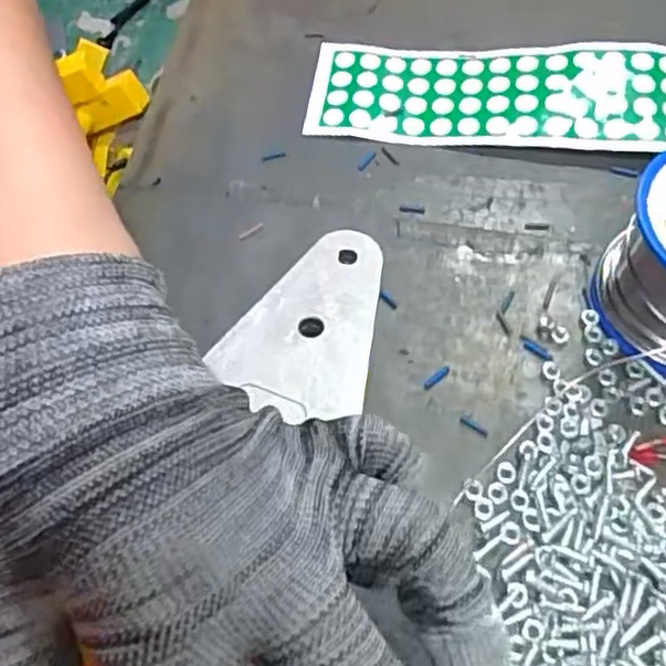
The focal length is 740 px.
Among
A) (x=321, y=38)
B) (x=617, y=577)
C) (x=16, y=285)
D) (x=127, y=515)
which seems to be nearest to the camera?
(x=127, y=515)

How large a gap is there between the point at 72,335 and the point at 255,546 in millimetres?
64

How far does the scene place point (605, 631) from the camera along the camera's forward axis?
0.249 m

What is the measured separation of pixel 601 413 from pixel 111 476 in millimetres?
189

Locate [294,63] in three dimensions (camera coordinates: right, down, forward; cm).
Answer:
(-2.0, -14.0, 36.9)

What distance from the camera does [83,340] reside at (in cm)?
17.6

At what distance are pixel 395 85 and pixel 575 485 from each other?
0.202m

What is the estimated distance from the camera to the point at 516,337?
0.295 metres

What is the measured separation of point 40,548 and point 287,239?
0.614 ft

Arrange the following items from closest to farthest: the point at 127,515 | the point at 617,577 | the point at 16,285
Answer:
the point at 127,515 < the point at 16,285 < the point at 617,577

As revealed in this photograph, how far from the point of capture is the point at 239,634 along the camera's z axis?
0.534ft

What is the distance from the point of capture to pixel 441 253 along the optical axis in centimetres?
31.2

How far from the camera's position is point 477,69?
35.4cm

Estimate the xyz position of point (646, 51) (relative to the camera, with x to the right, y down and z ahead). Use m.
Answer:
(0.149, -0.134, 0.337)

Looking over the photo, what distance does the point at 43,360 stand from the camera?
0.171 meters

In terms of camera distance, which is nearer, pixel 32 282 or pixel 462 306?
pixel 32 282

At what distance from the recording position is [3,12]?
24.6cm

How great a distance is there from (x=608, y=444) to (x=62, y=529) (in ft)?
0.630

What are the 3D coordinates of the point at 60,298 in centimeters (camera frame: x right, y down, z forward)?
(-6.6, -0.9, 18.0)

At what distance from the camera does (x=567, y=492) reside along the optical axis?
0.875 feet

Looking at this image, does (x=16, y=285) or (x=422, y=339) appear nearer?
(x=16, y=285)

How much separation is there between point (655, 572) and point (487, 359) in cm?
8.8
